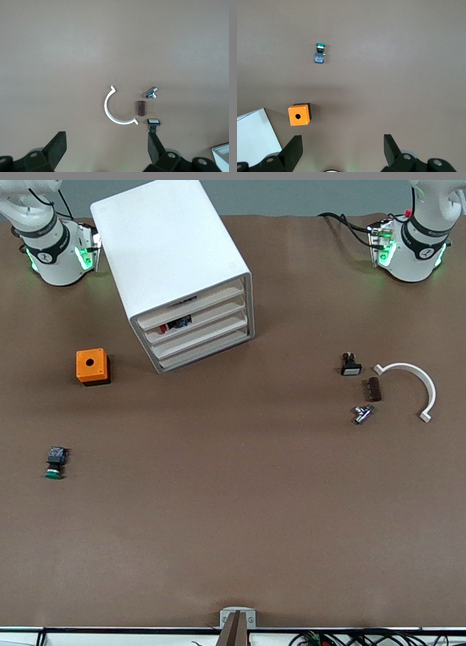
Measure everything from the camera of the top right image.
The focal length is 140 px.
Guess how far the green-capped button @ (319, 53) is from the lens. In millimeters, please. 560 mm.
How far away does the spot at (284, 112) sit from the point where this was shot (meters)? 0.624 m.
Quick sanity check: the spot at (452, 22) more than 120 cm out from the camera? Nope.
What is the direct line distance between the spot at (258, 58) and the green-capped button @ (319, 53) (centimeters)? 27.0 cm.
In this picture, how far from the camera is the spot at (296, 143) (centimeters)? 13.4 cm.
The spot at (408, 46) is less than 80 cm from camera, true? Yep.
